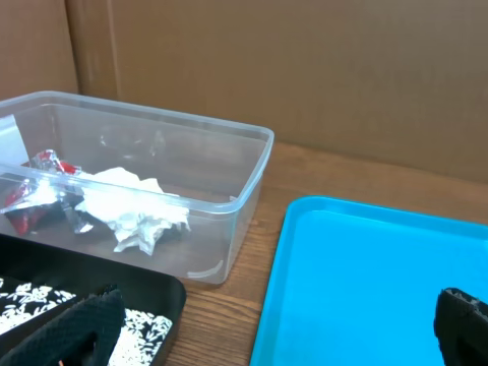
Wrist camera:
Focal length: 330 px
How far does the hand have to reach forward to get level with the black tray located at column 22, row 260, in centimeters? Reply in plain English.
The gripper's remaining advance to be level with the black tray located at column 22, row 260 is 14.5 centimeters.
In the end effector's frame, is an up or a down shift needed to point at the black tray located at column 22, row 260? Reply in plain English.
To aim directly at the black tray located at column 22, row 260, the end effector must shift, in its own frame, down.
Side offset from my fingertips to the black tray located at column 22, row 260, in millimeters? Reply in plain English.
Compared with the fingertips, the black tray located at column 22, row 260 sits off to the side by 215 millimeters to the left.
